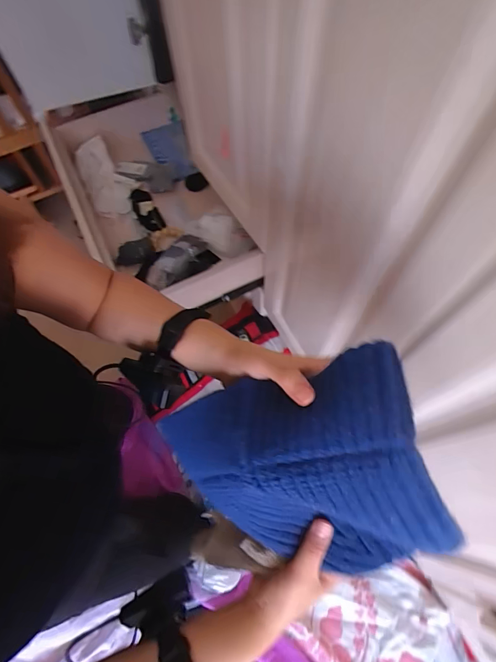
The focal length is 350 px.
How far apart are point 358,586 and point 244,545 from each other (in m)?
0.55

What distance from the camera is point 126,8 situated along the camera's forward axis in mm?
822

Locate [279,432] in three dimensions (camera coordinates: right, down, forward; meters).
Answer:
(0.024, 0.079, 0.275)

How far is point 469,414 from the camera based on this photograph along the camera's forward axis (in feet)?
1.28

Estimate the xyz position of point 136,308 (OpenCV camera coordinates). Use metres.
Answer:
(-0.123, -0.025, 0.389)

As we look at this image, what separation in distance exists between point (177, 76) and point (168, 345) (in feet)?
2.51

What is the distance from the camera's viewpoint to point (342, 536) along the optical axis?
13.23 inches

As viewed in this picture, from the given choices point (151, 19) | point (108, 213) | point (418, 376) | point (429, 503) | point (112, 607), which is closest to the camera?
point (429, 503)

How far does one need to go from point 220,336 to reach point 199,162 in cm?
67.8

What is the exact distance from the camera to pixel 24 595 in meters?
0.44

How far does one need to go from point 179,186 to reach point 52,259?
30.31 inches

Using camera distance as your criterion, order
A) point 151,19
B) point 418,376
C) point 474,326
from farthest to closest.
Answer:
point 151,19 → point 418,376 → point 474,326

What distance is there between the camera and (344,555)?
0.33 metres

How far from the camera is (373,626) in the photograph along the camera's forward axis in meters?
0.73

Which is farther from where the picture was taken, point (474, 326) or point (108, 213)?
point (108, 213)

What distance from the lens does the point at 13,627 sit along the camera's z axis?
415 millimetres

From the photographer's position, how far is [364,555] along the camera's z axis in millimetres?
333

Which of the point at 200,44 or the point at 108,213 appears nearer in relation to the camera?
the point at 200,44

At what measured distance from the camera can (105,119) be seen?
3.433 ft

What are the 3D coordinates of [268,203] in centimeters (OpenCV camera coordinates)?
(4.4, -27.9, 77.5)

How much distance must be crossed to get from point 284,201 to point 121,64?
0.66m

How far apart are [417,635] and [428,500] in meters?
0.72

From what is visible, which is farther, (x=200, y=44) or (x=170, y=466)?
(x=170, y=466)
